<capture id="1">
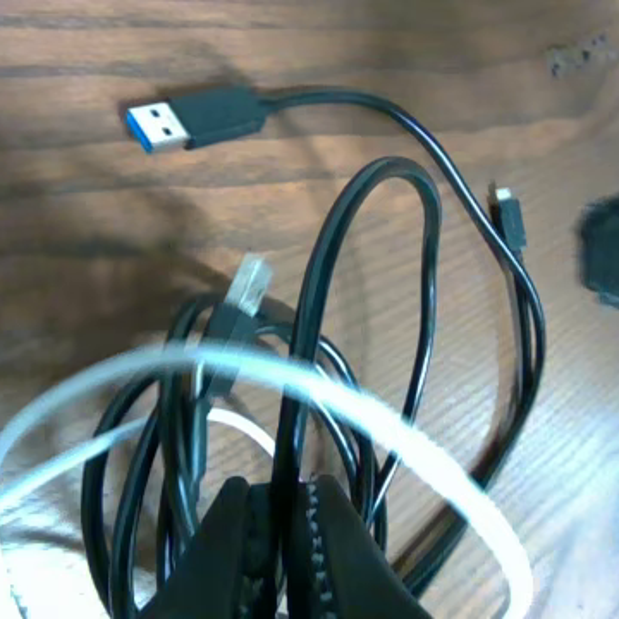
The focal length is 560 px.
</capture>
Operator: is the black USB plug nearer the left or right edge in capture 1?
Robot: Left
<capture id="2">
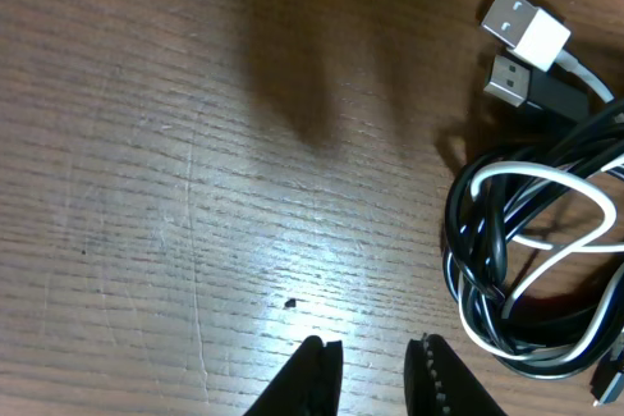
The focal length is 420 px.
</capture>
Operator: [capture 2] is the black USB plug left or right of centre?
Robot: Right
